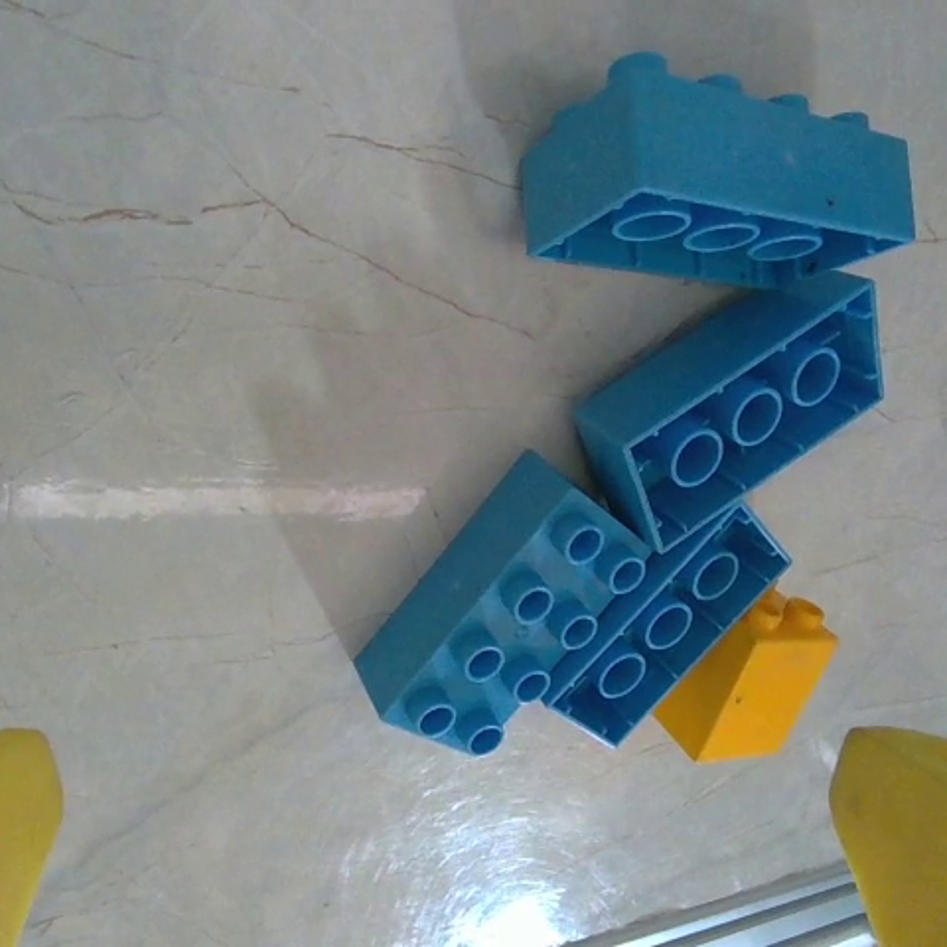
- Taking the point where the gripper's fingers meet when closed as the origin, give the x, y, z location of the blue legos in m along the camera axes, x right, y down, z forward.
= (0.014, -0.002, 0.072)
